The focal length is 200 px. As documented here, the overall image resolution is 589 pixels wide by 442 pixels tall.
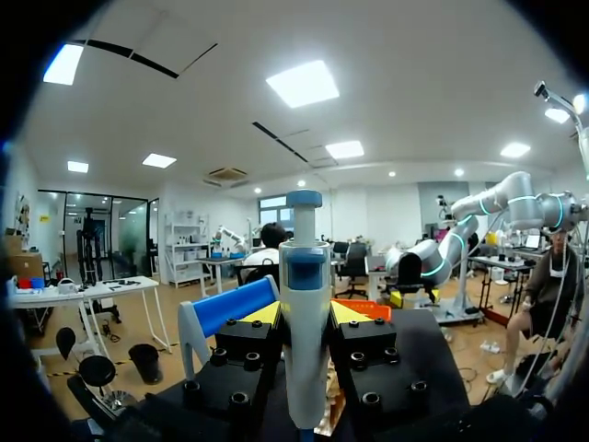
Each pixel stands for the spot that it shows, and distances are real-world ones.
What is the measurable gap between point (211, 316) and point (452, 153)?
14.504 feet

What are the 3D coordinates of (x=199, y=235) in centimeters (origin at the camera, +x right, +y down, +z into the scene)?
(-273.9, 13.2, 459.9)

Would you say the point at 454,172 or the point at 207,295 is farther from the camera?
the point at 454,172

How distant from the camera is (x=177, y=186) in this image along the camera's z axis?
415.9 centimetres

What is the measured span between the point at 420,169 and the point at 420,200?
1.222 meters

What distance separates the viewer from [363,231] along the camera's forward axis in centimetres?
523.5

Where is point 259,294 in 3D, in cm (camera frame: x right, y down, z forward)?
(-11.0, 16.0, 46.2)

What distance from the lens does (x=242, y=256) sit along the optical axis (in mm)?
3380

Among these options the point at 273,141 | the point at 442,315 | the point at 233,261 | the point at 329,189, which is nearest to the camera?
the point at 442,315

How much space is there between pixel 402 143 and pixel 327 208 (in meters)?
3.098

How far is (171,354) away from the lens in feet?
4.239

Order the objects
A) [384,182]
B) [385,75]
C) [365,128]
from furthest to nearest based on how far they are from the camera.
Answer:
1. [384,182]
2. [365,128]
3. [385,75]

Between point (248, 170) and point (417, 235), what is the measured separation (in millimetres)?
4651

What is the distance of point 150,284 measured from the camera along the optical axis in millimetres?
1313

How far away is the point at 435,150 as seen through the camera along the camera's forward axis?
291.9 cm

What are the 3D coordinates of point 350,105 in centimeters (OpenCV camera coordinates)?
(56.1, -151.6, 197.7)

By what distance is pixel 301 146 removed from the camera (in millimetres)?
3161

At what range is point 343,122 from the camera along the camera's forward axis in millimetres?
2400

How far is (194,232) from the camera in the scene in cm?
449.7

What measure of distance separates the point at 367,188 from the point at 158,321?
221.70 inches

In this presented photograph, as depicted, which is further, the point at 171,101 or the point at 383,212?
the point at 383,212

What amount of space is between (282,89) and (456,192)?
540.0cm

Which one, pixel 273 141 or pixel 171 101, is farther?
pixel 273 141
